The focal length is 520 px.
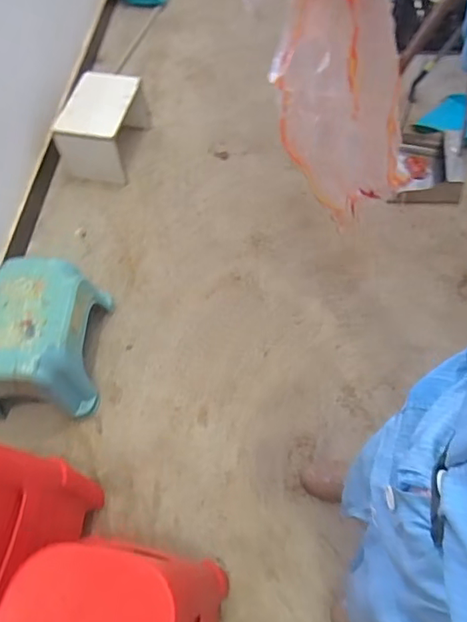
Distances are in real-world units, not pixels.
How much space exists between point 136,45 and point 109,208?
1.002 m

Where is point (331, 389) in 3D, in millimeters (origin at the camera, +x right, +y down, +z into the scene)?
(258, 202, 1401)

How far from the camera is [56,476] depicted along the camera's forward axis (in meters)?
1.059

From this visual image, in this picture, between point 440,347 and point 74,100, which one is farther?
point 74,100

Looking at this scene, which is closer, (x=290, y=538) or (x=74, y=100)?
(x=290, y=538)

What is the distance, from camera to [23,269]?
4.312 ft

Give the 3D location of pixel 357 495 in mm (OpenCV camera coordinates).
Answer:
(165, 242, 724)

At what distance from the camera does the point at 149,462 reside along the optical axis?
4.410ft

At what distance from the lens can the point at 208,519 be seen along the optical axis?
1.264 meters

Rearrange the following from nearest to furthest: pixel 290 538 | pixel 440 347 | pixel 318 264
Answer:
pixel 290 538 → pixel 440 347 → pixel 318 264

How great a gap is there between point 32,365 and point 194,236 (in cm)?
66.1

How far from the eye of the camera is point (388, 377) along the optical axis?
4.561 ft

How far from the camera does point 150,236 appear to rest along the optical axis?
168.7 cm

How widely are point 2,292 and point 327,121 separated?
923 millimetres

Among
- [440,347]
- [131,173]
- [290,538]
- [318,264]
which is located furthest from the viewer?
[131,173]

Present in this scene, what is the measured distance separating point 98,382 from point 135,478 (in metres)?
0.258

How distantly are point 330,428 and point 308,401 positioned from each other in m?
0.085

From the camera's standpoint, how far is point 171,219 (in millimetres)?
1707

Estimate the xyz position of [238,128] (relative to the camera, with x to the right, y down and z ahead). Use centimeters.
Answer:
(1.7, -70.8, 195.3)

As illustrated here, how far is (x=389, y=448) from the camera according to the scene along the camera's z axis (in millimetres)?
605

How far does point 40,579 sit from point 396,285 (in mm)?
1168

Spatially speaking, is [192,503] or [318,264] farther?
[318,264]

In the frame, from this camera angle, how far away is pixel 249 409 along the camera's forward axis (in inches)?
54.59
